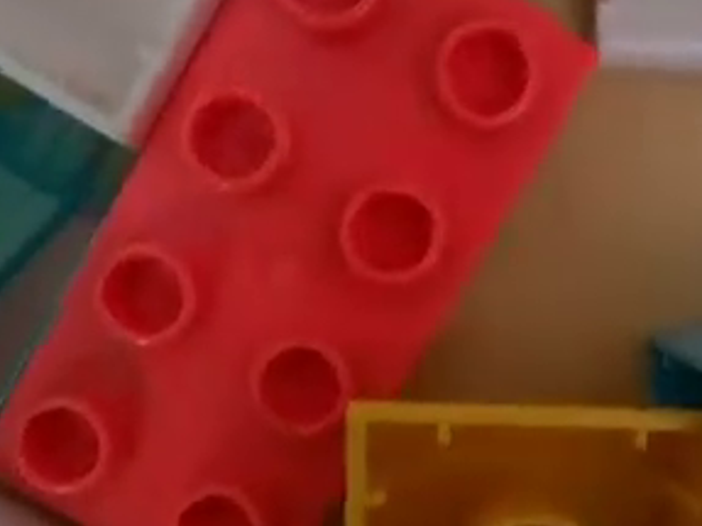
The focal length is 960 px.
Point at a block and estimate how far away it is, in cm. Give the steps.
Position in the image: (360, 116)
Edges: (138, 163), (431, 336)
Span in the image = sqrt((431 - 138)^2 + (336 - 163)^2) = 340 px
Real span: about 3.0 cm
Distance from the camera = focal length * real span / span in the image = 960 * 3.0 / 340 = 8.5 cm
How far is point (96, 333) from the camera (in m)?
0.086
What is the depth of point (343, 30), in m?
0.084
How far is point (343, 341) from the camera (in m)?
0.087
